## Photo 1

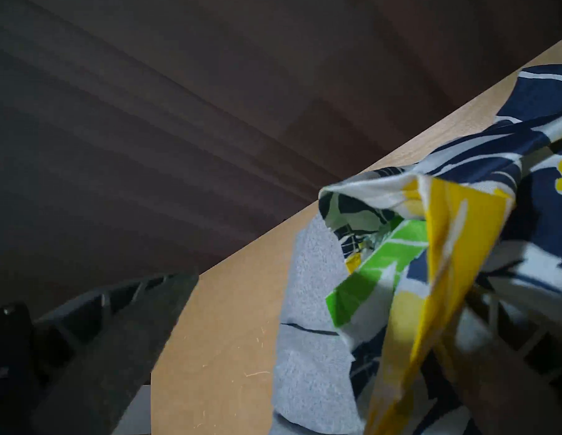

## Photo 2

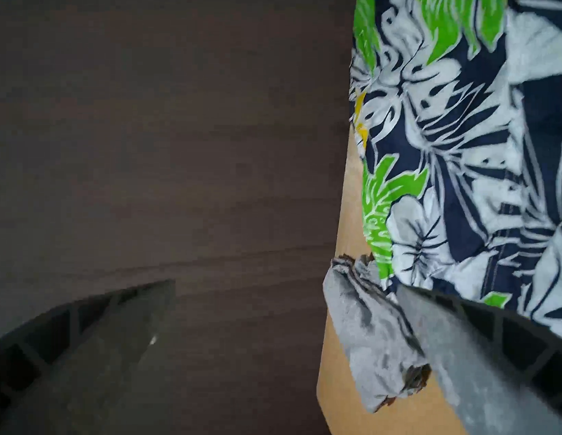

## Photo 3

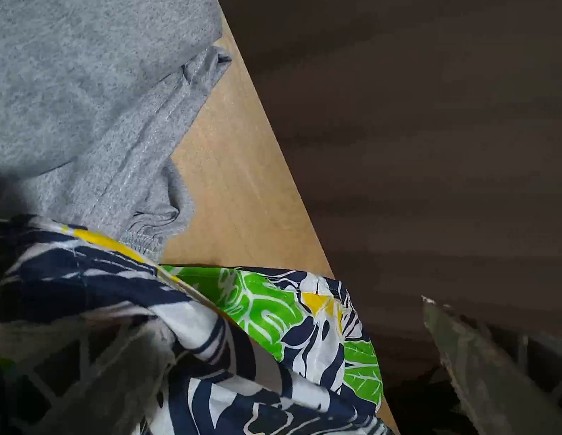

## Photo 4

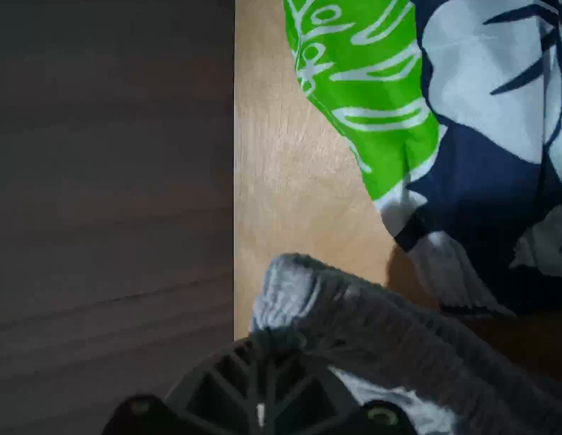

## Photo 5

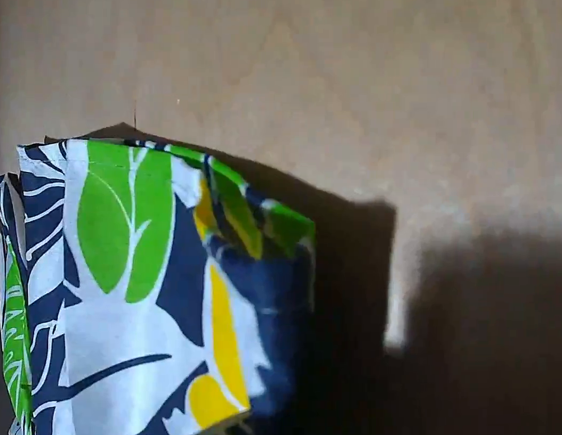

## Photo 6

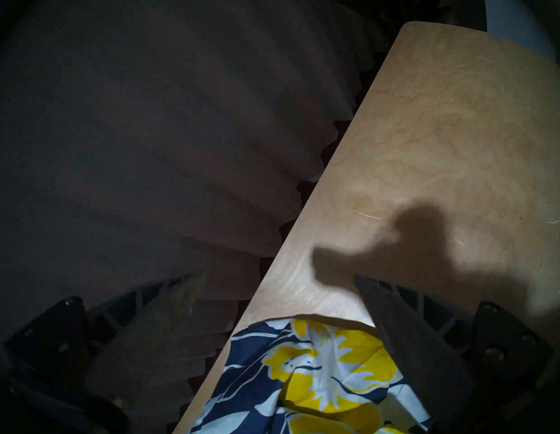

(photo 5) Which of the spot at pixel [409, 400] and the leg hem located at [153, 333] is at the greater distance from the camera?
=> leg hem located at [153, 333]
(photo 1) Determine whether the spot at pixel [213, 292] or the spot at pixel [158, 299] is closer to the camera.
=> spot at pixel [158, 299]
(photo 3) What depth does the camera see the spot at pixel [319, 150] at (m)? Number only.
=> 0.936
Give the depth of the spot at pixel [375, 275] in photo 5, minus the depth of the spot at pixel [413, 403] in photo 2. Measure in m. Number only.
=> -0.343
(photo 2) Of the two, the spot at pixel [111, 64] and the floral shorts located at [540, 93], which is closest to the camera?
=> floral shorts located at [540, 93]
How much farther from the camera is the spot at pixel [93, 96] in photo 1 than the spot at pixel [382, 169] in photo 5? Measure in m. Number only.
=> 0.651
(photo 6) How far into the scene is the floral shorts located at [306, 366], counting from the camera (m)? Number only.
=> 0.227
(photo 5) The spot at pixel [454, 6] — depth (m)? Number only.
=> 0.073
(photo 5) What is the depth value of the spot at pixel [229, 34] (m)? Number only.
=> 0.121
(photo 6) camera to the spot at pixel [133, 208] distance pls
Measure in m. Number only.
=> 0.617
